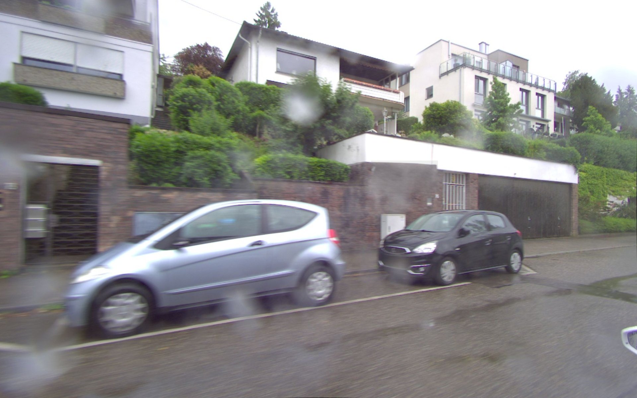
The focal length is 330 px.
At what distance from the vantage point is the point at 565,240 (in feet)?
47.6

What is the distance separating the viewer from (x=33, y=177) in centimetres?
667

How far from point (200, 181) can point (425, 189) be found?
788 centimetres

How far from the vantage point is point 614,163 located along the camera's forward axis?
77.8 ft

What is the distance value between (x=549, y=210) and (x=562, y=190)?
1645mm

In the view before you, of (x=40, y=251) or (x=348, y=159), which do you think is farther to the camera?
(x=348, y=159)

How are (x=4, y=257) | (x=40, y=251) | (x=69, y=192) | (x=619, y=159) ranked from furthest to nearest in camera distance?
1. (x=619, y=159)
2. (x=69, y=192)
3. (x=40, y=251)
4. (x=4, y=257)

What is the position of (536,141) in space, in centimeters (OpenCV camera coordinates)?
(1136, -305, 1719)

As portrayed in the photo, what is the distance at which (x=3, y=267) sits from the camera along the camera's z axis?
21.0 feet

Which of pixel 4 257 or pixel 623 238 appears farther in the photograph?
pixel 623 238

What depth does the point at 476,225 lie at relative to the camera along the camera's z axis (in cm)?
758

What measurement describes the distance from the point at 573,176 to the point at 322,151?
557 inches

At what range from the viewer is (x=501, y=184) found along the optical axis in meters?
14.7

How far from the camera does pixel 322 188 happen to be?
10039 millimetres

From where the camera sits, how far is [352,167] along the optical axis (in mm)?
11407

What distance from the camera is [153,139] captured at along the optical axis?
8.70m

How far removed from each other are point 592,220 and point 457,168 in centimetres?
1136

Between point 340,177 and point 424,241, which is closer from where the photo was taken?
point 424,241

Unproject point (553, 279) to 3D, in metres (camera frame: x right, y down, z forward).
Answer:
(4.74, 1.53, 6.65)

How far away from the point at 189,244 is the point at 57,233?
6.67 m

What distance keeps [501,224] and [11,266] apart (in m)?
10.7

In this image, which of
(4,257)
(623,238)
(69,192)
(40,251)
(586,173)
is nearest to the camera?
(4,257)

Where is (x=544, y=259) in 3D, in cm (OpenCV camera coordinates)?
(645, 162, 940)
